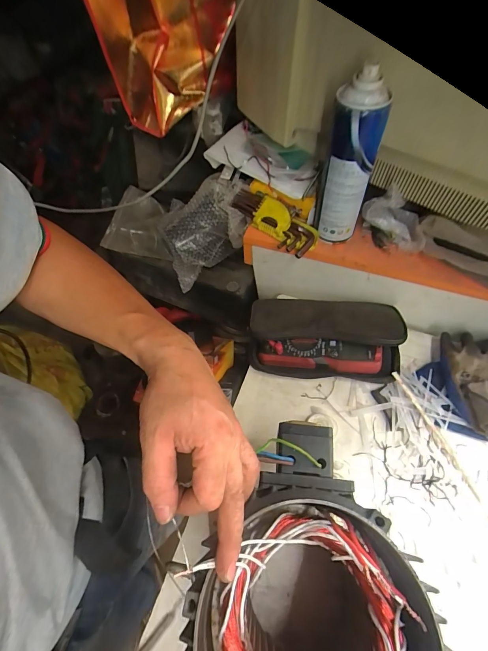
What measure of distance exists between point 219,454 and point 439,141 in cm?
40.6

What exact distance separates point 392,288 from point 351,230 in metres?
0.116

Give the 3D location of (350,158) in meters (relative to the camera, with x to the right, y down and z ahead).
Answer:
(0.132, -0.207, 0.390)

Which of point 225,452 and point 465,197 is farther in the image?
point 465,197

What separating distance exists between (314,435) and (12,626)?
27.9 centimetres

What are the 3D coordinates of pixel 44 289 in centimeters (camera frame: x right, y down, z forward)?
(-18.9, -3.4, 29.7)

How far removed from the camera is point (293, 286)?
589mm

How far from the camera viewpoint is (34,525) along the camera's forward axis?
263 mm

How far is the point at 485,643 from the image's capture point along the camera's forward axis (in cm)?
34.9

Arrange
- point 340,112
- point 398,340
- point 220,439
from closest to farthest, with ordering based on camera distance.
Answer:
1. point 220,439
2. point 340,112
3. point 398,340

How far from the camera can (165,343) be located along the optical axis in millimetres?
260

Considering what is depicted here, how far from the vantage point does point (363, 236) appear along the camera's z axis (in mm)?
515

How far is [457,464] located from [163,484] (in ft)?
1.366

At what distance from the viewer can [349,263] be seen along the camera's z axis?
0.490 meters

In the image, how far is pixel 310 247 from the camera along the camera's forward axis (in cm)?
49.9

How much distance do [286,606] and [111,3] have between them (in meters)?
0.949

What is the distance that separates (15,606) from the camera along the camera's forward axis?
23.0 centimetres

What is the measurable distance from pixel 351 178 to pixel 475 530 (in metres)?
0.475

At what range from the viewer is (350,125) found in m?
0.367

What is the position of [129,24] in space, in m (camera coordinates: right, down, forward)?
(-0.202, -0.531, 0.555)

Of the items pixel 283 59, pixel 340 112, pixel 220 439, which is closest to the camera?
pixel 220 439

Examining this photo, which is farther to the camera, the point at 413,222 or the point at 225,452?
the point at 413,222

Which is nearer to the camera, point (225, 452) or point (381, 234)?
point (225, 452)
